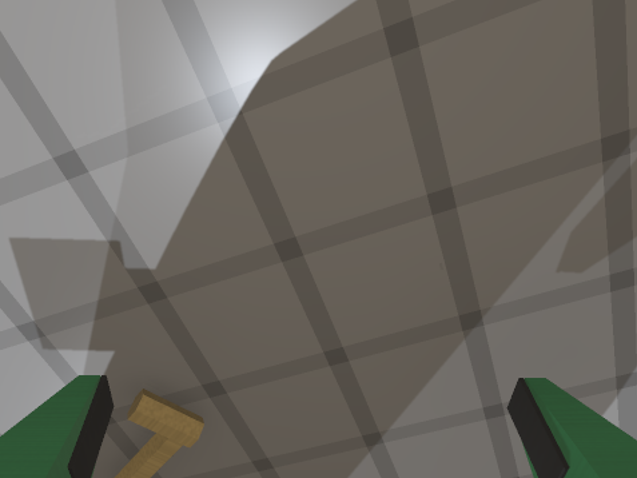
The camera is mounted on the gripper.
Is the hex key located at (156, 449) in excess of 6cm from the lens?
Yes.
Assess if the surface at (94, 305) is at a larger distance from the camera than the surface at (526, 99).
Yes.
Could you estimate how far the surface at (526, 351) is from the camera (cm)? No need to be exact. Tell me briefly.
The depth of the surface at (526, 351) is 15cm.
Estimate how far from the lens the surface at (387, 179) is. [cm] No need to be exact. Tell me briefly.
Measured from the camera, the surface at (387, 179) is 12cm away.
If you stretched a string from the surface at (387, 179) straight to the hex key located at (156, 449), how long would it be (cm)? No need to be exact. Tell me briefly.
Between the surface at (387, 179) and the hex key located at (156, 449), the distance is 11cm.
